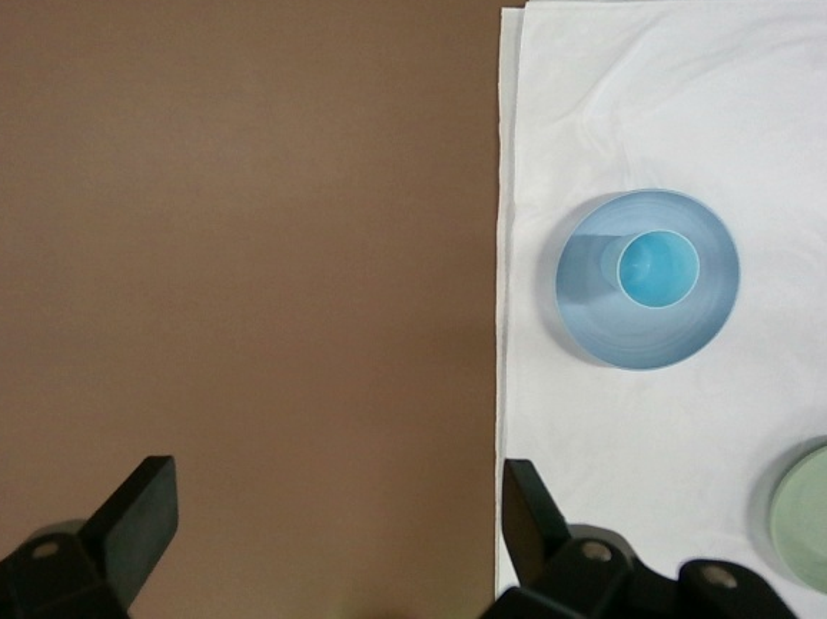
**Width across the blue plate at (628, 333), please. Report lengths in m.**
0.202 metres

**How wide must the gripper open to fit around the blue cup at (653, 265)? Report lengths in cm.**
9.8 centimetres

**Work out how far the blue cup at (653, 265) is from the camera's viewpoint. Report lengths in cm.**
58.9 centimetres

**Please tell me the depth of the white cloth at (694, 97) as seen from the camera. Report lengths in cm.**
58.4 centimetres

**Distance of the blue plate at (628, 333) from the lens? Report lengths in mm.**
615 millimetres

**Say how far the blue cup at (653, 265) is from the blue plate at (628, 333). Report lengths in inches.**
3.2 inches

